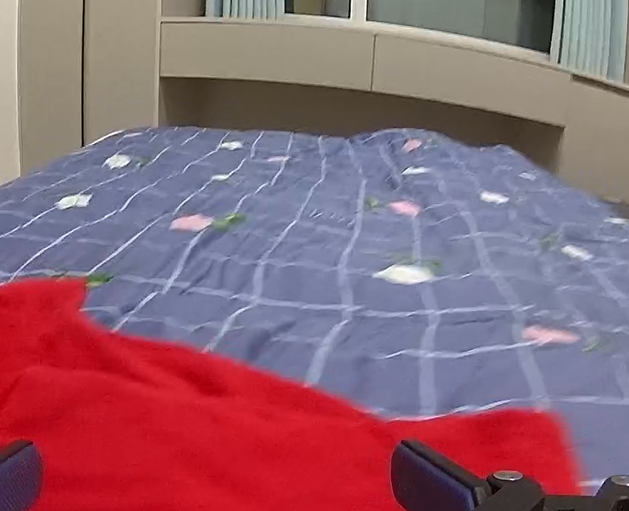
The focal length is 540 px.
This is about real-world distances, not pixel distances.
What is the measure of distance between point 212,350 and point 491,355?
0.174m

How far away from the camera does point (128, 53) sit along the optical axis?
162.8 cm

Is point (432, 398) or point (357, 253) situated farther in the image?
point (357, 253)

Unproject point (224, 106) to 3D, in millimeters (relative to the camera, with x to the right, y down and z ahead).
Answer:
(-313, -548, 1912)

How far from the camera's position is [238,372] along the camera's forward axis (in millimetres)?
245

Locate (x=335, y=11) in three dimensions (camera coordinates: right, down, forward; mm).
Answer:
(122, -1048, 2175)

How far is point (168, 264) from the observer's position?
416 mm

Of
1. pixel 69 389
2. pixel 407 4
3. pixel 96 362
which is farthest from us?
pixel 407 4

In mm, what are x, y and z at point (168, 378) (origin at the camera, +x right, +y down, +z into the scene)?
(-66, 56, 237)

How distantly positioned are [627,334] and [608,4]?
2.116 metres

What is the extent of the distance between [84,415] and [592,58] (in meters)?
2.324

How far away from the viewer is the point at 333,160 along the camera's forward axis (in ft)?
3.178

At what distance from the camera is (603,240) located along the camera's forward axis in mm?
642

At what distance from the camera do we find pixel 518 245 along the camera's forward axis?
0.557 m

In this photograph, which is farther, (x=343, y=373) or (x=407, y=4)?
(x=407, y=4)

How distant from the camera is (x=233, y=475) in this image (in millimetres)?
188

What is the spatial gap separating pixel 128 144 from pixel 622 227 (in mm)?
847

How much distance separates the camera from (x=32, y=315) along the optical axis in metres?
0.263

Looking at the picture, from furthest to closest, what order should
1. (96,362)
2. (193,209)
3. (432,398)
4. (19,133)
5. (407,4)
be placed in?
(407,4), (19,133), (193,209), (432,398), (96,362)

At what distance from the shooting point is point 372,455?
212 mm

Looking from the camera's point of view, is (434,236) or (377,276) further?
(434,236)

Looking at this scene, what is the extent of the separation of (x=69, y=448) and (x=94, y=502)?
0.088 feet

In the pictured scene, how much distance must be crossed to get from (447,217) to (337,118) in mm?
1283
